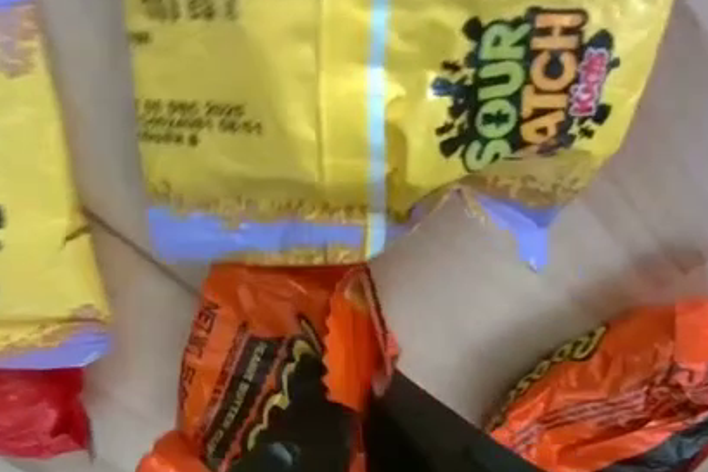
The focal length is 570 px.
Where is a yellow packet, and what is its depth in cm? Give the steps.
Pixel: (333, 99)
Opposite edges: (139, 125), (627, 125)
Apparent span = 627 - 139 = 488 px
Real span ≈ 7.1 cm
Distance from the camera = focal length · real span / apparent span = 570 · 7.1 / 488 = 8.3 cm
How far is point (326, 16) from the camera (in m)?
0.072
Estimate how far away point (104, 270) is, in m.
0.118
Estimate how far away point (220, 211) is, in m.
0.088
